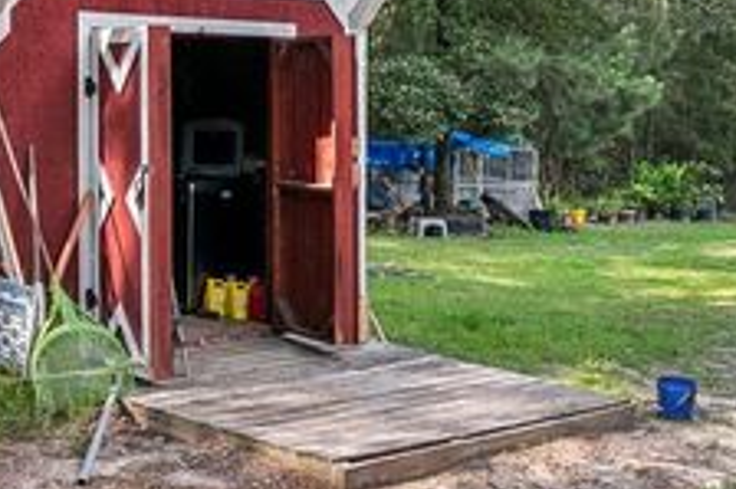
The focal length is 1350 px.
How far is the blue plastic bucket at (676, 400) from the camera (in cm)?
762.5
